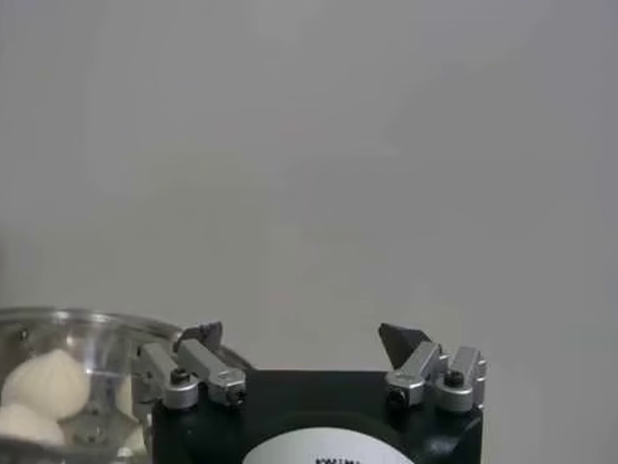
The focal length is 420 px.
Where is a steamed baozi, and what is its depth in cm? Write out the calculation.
Position in the image: (47, 383)
Opposite edges: (12, 371), (89, 393)
Apparent size = √((89 - 12)² + (393 - 371)²) = 80 px
Real size ≈ 7.2 cm
Distance from the camera = focal length × real size / apparent size = 420 × 7.2 / 80 = 37.8 cm
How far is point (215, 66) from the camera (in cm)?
73.4
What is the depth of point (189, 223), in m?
0.717
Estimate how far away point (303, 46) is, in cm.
66.6
